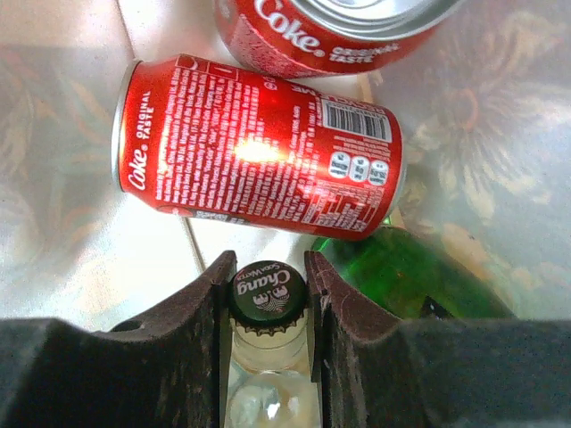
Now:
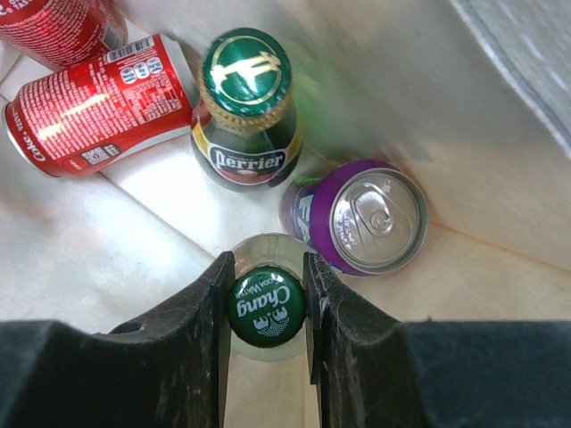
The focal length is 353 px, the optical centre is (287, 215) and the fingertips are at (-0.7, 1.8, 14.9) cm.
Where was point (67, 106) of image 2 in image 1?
[234, 152]
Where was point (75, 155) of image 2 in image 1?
[188, 208]
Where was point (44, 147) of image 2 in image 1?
[157, 181]
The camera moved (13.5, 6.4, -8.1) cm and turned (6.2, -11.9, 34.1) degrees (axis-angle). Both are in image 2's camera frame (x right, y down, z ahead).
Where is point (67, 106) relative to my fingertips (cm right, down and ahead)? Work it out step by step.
Match in image 1: (234, 152)
Lens distortion: small
Without the rotation = (234, 152) rotated by (-6.2, 11.9, -34.1) degrees = (289, 208)
Shift in x = 289 − 67 = 222 px
Pixels from centre = 289 − 287 = 2 px
Depth = (focal length × move right − pixels from centre × move ahead) ÷ shift = (353 × 13.5 − 2 × (-8.1)) ÷ 222 = (4765.5 − (-16.2)) ÷ 222 = 4781.7 ÷ 222 = 21.5 cm
Right of the camera ≈ -13.6 cm
Down from the camera ≈ -6.8 cm
From the fingertips = (right, down, depth) − fingertips = (-13.6, -6.8, 21.5) − (-0.7, 1.8, 14.9) = (-12.9, -8.6, 6.6) cm
If I closed now, would that point be between the fingertips? no
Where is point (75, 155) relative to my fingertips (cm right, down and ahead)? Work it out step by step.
Match in image 1: (188, 208)
Lens distortion: small
Without the rotation = (188, 208) rotated by (-6.2, 11.9, -34.1) degrees = (283, 278)
Shift in x = 283 − 75 = 208 px
Pixels from centre = 283 − 287 = -4 px
Depth = (focal length × move right − pixels from centre × move ahead) ÷ shift = (353 × 13.5 − (-4) × (-8.1)) ÷ 208 = (4765.5 − 32.4) ÷ 208 = 4733.1 ÷ 208 = 22.8 cm
Right of the camera ≈ -13.9 cm
Down from the camera ≈ -3.9 cm
From the fingertips = (right, down, depth) − fingertips = (-13.9, -3.9, 22.8) − (-0.7, 1.8, 14.9) = (-13.2, -5.7, 7.9) cm
If I closed now, would that point be between the fingertips? no
